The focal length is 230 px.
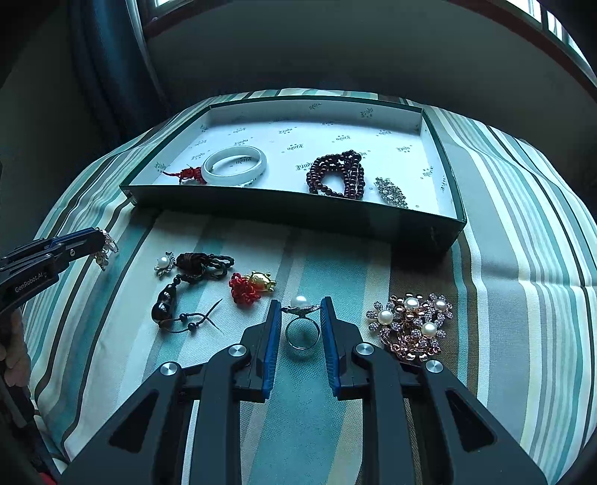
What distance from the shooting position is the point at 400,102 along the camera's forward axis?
0.38 m

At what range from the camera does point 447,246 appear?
0.14 m

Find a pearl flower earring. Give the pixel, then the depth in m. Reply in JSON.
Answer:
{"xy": [164, 263], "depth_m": 0.160}

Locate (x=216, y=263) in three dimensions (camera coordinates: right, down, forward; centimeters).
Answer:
(-6.0, 1.0, 15.6)

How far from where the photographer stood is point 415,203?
0.18m

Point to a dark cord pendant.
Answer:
(168, 302)

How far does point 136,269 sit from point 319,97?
0.30 meters

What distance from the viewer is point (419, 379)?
0.209 ft

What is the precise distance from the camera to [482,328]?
11.0 centimetres

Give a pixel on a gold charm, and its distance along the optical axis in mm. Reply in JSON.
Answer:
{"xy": [252, 285], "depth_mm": 143}

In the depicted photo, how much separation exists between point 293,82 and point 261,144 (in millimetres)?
551

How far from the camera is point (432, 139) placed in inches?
7.77

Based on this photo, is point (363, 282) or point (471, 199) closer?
point (363, 282)

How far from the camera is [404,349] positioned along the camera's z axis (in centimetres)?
11.1

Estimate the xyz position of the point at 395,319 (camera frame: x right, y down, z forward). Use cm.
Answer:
(5.6, 4.1, 12.3)

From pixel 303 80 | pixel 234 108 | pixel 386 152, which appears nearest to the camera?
pixel 386 152

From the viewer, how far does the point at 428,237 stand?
140 mm

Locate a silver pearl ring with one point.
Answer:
[301,328]

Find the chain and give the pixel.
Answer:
(106, 248)

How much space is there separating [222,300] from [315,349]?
0.228 feet

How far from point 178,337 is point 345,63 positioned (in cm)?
76.6

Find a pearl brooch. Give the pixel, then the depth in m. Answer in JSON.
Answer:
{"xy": [410, 321], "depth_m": 0.118}

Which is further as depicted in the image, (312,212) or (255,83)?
(255,83)
